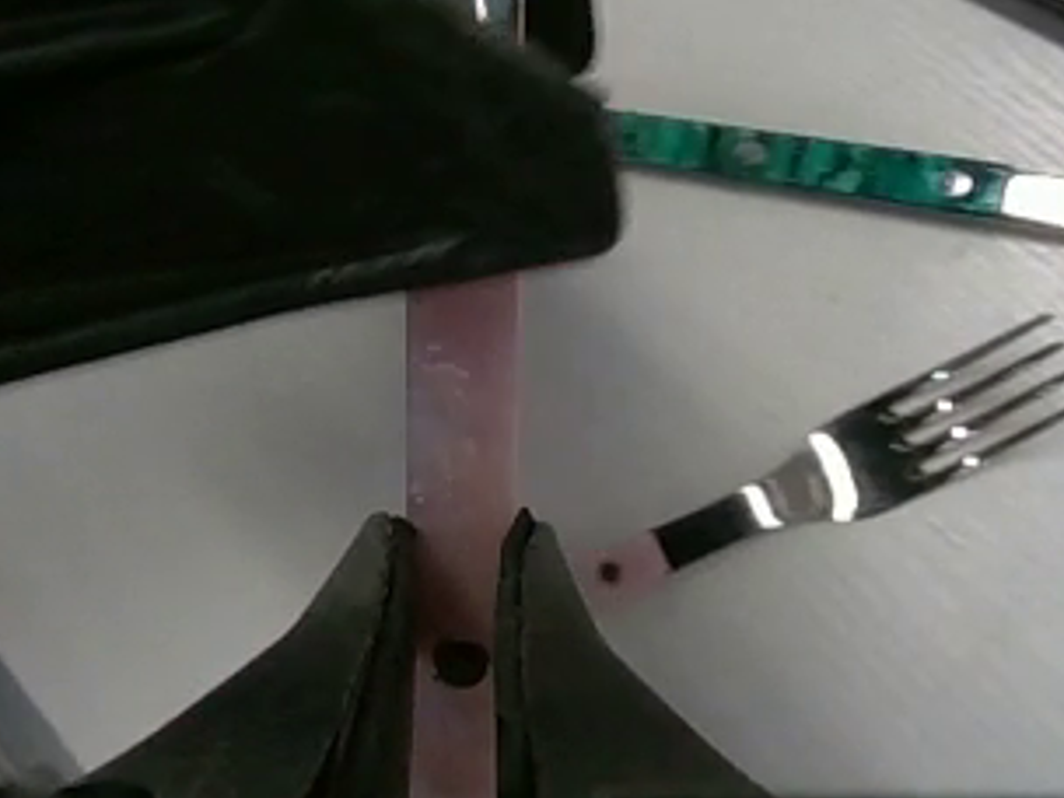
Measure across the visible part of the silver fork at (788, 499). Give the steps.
True size ≈ 10.8 cm
Endpoints: (608, 587), (1045, 374)
Apparent size = √((1045 − 608)² + (587 − 374)²) = 486 px
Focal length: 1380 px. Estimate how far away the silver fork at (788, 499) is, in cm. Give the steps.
Depth = focal length × true size ÷ apparent size = 1380 × 10.8 ÷ 486 = 30.7 cm
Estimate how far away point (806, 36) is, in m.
0.322
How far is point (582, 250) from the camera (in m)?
0.115
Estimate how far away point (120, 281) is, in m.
0.112
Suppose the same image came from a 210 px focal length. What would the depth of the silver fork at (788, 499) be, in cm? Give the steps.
Depth = focal length × true size ÷ apparent size = 210 × 10.8 ÷ 486 = 4.7 cm
